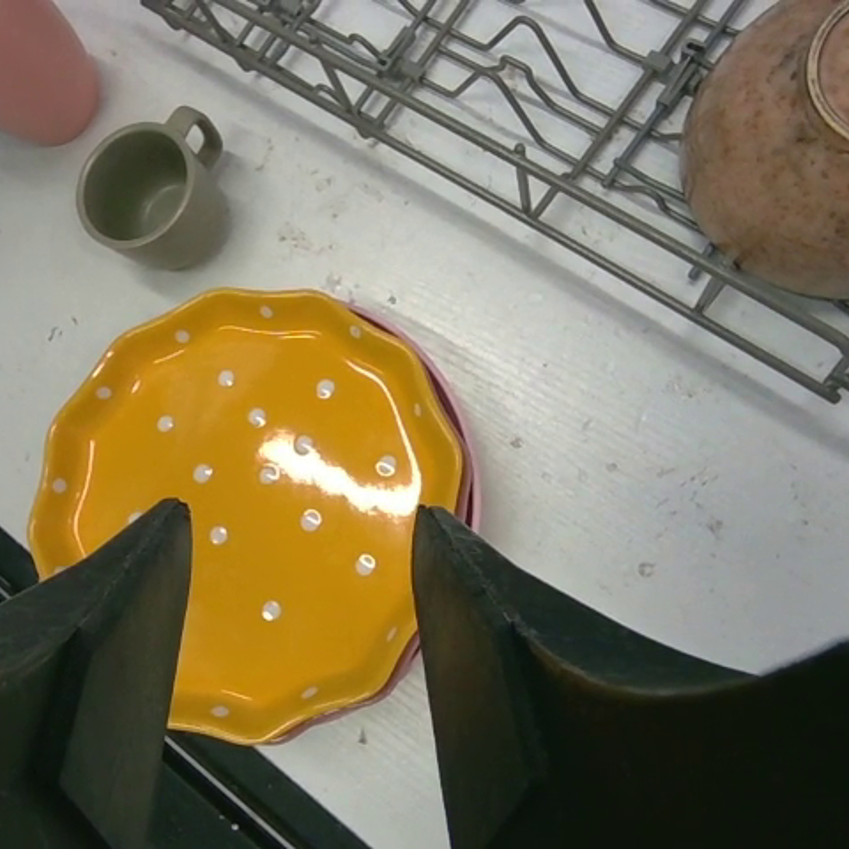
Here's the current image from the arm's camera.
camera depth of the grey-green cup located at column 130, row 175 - 41 centimeters.
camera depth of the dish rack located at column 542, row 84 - 38 centimeters.
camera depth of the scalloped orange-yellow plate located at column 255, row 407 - 35 centimeters.
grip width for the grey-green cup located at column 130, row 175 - 7 centimeters.
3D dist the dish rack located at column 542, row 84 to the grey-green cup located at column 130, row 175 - 22 centimeters.
